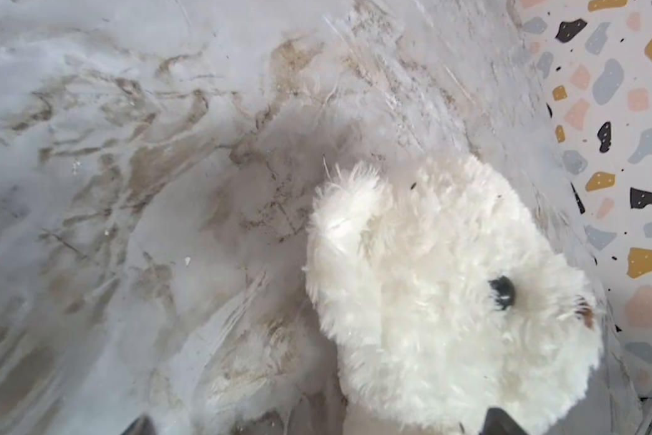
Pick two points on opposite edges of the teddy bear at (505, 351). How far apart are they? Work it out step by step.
Actual span: about 9.5 cm
Opposite edges: (339, 365), (601, 344)
Span in pixels = sqrt((601 - 339)^2 + (365 - 344)^2) = 263 px
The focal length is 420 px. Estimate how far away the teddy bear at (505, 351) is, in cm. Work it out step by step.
Distance from the camera = focal length * actual span / span in pixels = 420 * 9.5 / 263 = 15.2 cm
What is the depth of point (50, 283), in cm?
15.6
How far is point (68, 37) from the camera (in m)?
0.183
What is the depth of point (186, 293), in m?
0.189
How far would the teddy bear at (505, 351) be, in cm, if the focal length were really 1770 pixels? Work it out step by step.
Distance from the camera = focal length * actual span / span in pixels = 1770 * 9.5 / 263 = 63.9 cm
